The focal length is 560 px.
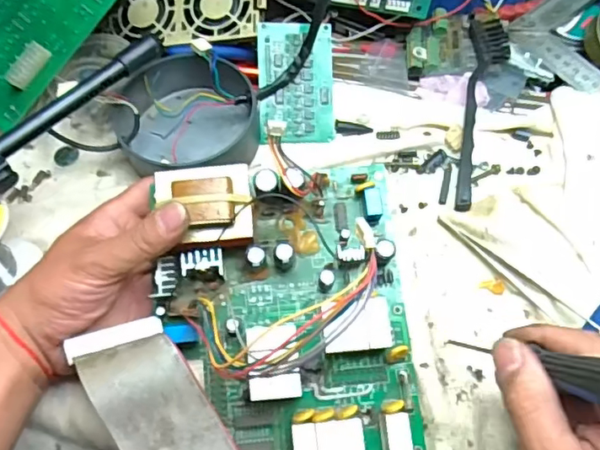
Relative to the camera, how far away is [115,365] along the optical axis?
304mm

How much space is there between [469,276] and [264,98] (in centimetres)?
20.7

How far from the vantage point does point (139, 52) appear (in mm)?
396

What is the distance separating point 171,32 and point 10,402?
0.993 feet

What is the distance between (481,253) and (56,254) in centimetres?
27.5

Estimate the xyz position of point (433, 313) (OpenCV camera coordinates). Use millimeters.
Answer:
(88, 58, 369)

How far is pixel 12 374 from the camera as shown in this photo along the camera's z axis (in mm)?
312

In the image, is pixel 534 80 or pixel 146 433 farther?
pixel 534 80

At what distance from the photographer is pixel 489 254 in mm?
386

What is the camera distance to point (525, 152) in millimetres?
442

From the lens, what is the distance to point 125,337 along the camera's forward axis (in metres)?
0.337

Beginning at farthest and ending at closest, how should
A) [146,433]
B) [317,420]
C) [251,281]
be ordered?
[251,281]
[317,420]
[146,433]

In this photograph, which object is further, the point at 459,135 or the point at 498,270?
the point at 459,135

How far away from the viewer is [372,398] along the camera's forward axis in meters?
0.341

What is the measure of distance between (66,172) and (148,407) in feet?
0.742

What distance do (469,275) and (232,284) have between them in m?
0.163

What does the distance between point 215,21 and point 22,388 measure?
30.5 centimetres

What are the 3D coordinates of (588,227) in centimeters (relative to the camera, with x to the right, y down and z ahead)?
(20.6, 0.2, 40.0)

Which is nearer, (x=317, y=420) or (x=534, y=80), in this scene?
(x=317, y=420)

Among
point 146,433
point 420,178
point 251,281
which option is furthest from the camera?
point 420,178

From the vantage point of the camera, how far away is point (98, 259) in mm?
317

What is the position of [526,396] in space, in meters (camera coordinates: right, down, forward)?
(0.104, 0.079, 0.257)

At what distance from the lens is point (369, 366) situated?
13.61 inches
